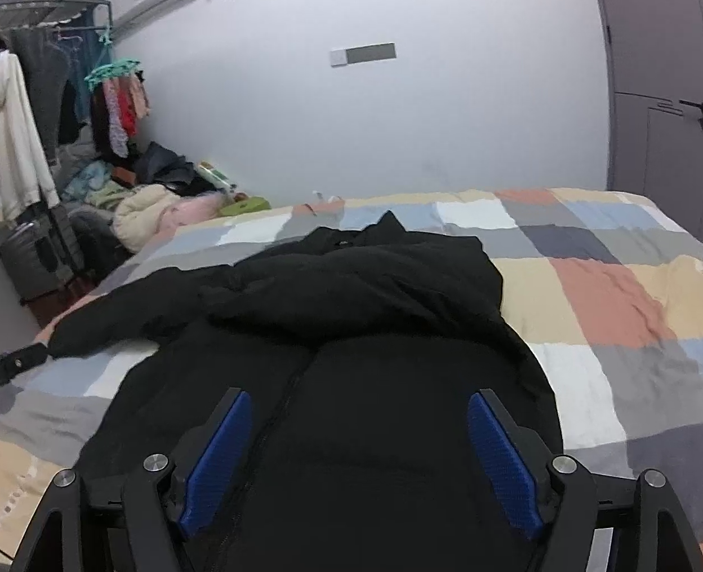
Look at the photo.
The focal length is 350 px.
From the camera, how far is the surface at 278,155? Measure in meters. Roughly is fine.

Estimated at 1.83 meters.

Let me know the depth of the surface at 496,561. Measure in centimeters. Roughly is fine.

It's roughly 17 centimeters from the lens.

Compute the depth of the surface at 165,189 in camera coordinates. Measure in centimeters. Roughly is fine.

Looks like 167 centimeters.

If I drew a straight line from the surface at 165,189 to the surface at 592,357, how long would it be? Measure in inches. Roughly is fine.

It comes to 78 inches.

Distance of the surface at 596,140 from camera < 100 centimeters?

no

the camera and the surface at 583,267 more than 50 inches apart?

no

